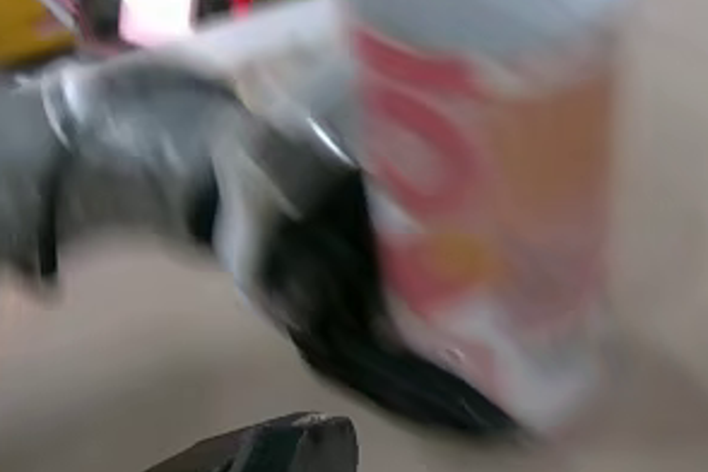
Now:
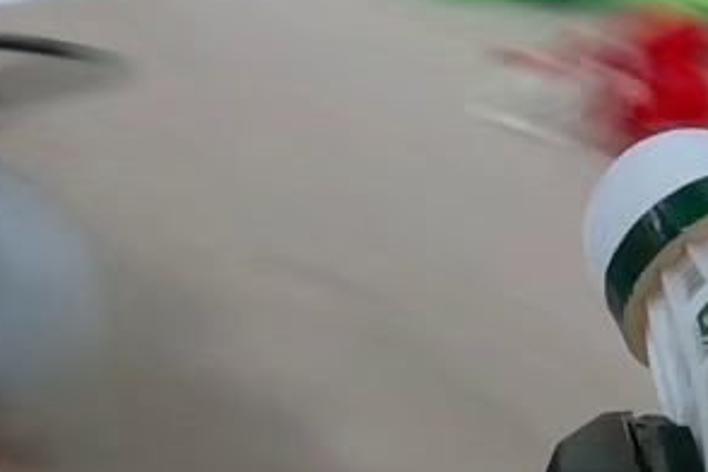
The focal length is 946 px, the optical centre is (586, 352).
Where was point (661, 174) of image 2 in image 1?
moved
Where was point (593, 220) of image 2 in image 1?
moved
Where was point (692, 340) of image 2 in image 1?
moved
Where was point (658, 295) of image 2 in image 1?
moved
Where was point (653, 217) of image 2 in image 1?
moved
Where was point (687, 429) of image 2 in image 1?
on the gripper
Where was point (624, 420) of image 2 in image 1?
on the gripper
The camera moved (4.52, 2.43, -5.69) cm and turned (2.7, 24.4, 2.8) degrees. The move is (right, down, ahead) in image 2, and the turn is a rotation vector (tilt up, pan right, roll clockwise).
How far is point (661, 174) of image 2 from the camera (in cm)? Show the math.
Same point in image 1: it moved, so can't triangulate
Estimated depth ≈ 10.5 cm
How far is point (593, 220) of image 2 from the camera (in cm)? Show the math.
Same point in image 1: it moved, so can't triangulate
Estimated depth ≈ 11.0 cm
